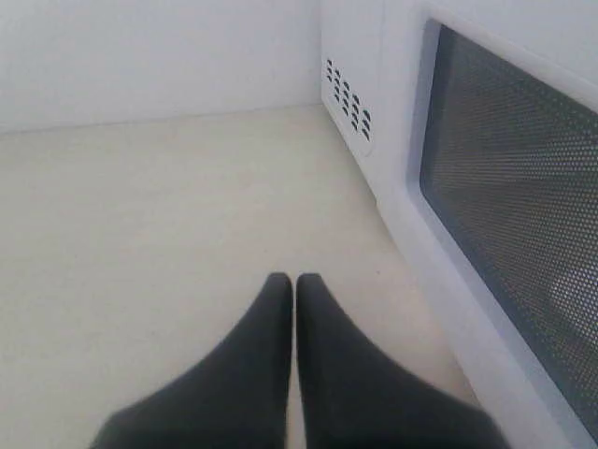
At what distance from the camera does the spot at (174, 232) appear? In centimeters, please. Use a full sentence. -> The camera is separated from the spot at (174, 232) by 44.0 cm.
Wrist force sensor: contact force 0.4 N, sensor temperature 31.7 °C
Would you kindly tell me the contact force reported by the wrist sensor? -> The wrist sensor reports a contact force of 0.4 N.
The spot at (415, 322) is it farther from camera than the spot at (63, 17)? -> nope
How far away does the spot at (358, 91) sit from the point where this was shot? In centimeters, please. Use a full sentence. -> The distance from the camera to the spot at (358, 91) comes out to 46.3 cm.
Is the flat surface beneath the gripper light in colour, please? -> Yes, the surface beneath the gripper is a light beige.
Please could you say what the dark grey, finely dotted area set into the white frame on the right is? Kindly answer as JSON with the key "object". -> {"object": "mesh panel"}
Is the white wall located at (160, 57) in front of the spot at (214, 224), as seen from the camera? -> nope
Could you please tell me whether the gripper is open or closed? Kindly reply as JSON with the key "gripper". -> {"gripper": "closed"}
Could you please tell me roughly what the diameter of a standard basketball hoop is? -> About 46 cm (18 inches)
